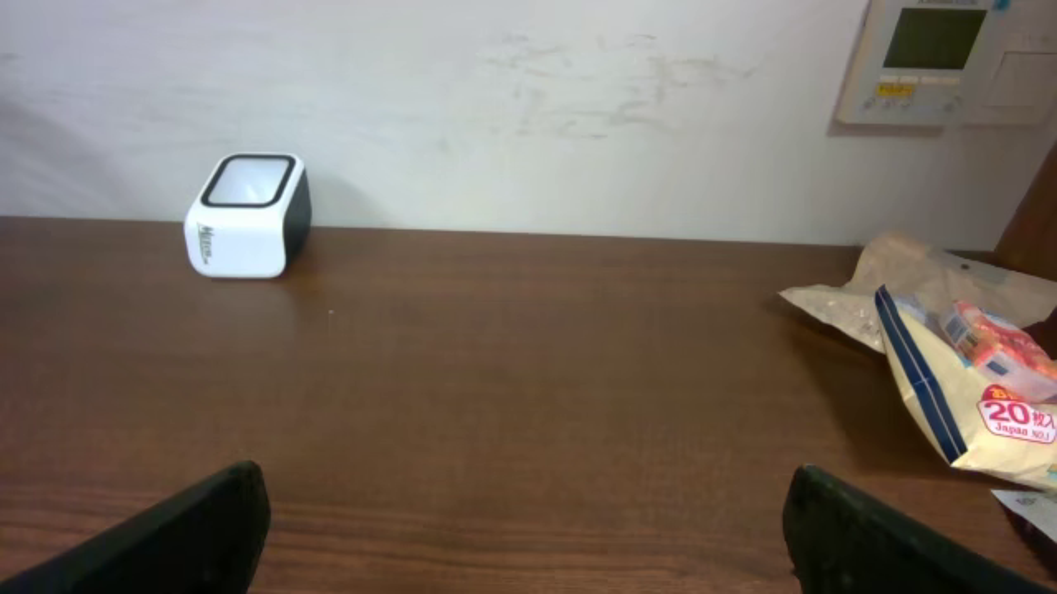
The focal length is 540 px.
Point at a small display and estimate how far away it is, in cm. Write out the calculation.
Pixel: (937, 32)
Opposite edges: (892, 38), (975, 38)
Size in the image = 975 − 892 = 83 px
Actual size ≈ 7.6 cm
Distance = focal length × actual size ÷ size in the image = 540 × 7.6 ÷ 83 = 49.4 cm
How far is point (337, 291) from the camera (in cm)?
49.8
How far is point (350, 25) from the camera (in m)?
0.54
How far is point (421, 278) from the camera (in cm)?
52.3
